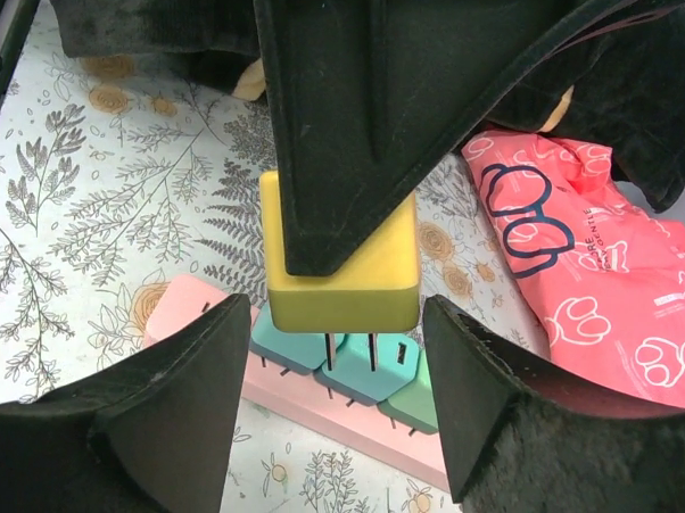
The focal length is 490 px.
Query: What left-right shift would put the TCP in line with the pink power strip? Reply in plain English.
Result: The horizontal offset in the image from the tool tip to the pink power strip is 3.0 cm left.
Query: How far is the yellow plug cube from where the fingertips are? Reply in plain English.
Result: The yellow plug cube lies roughly 2.4 cm from the fingertips.
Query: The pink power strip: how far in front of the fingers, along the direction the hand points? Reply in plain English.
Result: To be level with the pink power strip, the gripper must still advance 2.9 cm.
